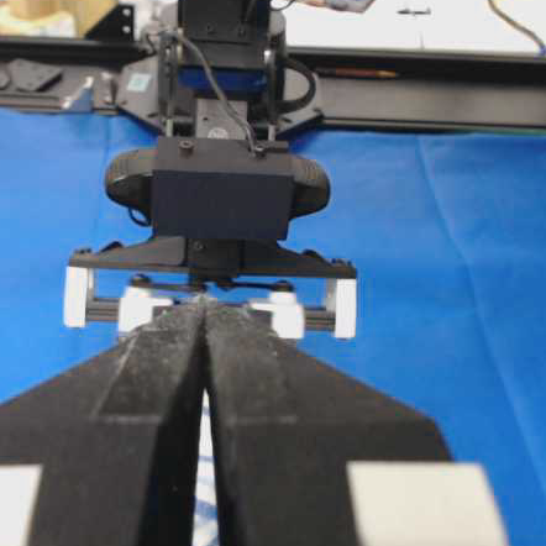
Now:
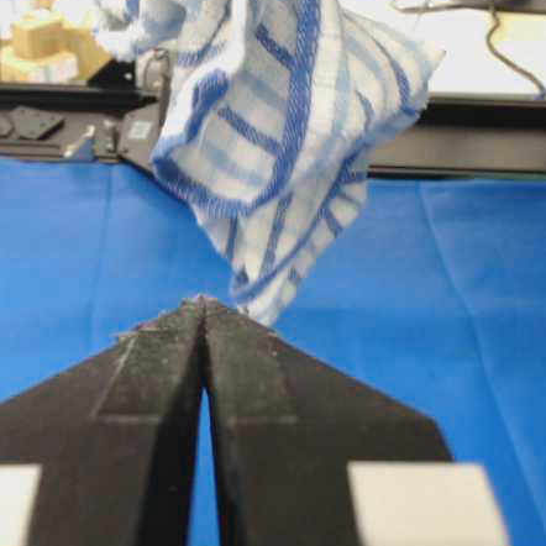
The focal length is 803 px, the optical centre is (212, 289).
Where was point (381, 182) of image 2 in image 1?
[379, 135]
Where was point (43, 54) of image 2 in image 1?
[40, 15]
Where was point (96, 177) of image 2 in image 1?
[95, 128]
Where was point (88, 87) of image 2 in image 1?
[86, 40]
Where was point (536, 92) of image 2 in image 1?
[537, 49]
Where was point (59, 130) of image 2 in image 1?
[58, 82]
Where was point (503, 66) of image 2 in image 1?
[504, 24]
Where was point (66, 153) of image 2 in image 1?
[64, 105]
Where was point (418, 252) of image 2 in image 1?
[415, 204]
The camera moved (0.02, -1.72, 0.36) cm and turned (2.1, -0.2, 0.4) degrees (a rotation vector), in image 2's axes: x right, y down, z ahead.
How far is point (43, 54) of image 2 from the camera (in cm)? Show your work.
Match in image 1: (40, 15)
Lens distortion: small
Without the rotation = (40, 15) rotated by (-2.1, 0.2, -0.4) degrees = (43, 49)
Shift in y = 49 − 54 = -5 px, too small to triangulate
Depth ≈ 258.2 cm
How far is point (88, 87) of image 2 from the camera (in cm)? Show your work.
Match in image 1: (86, 40)
Lens distortion: small
Without the rotation = (86, 40) rotated by (-2.1, 0.2, -0.4) degrees = (89, 73)
Shift in y = 73 − 87 = -14 px
Pixels from centre = 73 − 289 = -216 px
Depth = (focal length × move down − pixels from centre × move ahead) ÷ shift = (803 × (-1.72) − (-216) × 0.36) ÷ (-14) = (-1381.16 − (-77.76)) ÷ (-14) = -1303.4 ÷ (-14) = 93.1 cm
